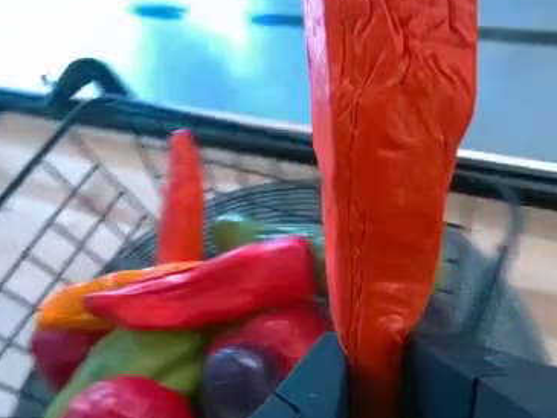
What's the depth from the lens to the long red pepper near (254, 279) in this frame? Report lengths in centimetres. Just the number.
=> 25.1
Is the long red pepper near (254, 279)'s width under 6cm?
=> Yes.
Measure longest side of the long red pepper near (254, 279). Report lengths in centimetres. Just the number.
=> 11.1
